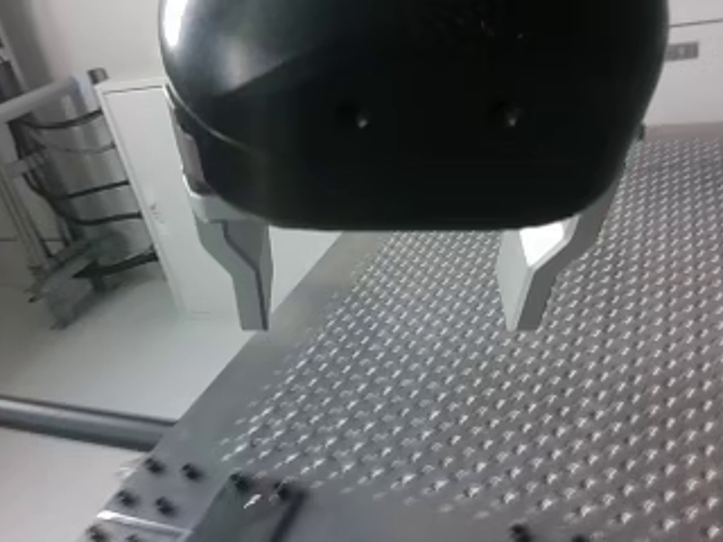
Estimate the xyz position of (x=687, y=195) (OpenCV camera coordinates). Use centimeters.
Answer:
(31.6, -7.3, 68.4)

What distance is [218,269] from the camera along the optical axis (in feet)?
6.03

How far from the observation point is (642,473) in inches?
15.31

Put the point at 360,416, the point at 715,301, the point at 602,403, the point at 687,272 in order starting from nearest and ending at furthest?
1. the point at 602,403
2. the point at 360,416
3. the point at 715,301
4. the point at 687,272

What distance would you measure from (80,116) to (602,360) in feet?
6.14

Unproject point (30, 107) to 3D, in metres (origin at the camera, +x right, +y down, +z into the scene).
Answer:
(-0.933, -0.462, 1.924)

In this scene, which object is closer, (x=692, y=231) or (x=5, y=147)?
(x=692, y=231)

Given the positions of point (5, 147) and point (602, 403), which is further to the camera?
point (5, 147)

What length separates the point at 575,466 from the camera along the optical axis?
0.40m

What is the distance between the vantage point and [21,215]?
2194 mm

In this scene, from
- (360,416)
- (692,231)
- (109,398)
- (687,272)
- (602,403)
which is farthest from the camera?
(109,398)

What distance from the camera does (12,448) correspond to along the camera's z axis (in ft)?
5.80

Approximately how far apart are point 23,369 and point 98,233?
499mm

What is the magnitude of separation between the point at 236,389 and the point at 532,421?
0.22 m

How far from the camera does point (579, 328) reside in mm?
524

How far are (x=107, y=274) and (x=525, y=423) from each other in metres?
1.98

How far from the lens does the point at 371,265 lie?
0.67m

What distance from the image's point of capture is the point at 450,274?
0.63 m

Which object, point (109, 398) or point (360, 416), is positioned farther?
point (109, 398)

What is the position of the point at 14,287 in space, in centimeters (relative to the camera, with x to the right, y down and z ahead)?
(-121.9, 5.9, 237.7)

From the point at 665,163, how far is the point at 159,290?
1745 millimetres

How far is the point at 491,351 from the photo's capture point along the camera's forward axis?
516 mm

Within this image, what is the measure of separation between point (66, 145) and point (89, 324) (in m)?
0.54
